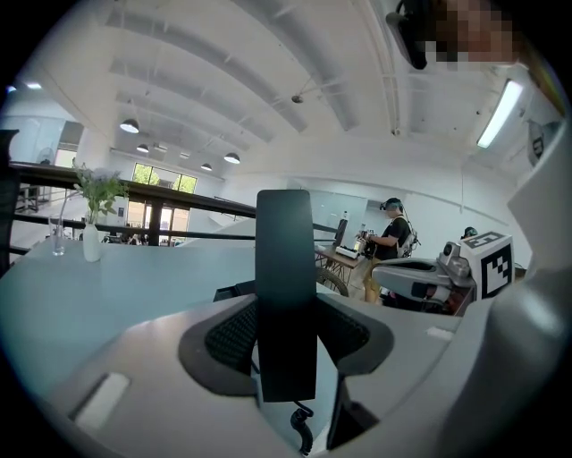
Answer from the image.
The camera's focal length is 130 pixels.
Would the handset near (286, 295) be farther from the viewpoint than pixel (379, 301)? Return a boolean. False
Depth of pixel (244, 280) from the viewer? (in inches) 20 inches.
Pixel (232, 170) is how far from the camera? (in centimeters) 578 centimeters.
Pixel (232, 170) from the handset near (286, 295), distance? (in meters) 6.80 meters.
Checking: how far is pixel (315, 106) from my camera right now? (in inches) 95 inches.
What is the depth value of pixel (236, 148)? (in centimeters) 493 centimeters.
